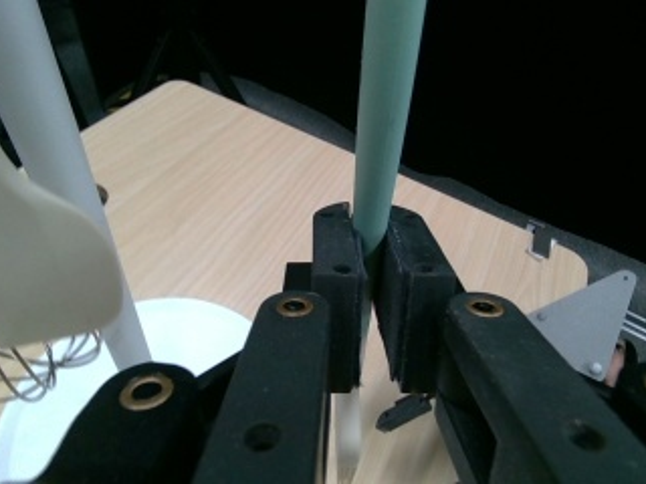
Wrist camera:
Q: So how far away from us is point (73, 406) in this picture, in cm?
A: 31.9 centimetres
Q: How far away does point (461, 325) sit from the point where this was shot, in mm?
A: 71 millimetres
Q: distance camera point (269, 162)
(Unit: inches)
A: 21.4 inches
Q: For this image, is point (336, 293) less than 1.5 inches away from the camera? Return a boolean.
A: false
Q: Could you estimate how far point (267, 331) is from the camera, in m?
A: 0.069 metres
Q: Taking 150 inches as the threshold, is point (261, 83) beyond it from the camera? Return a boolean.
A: false
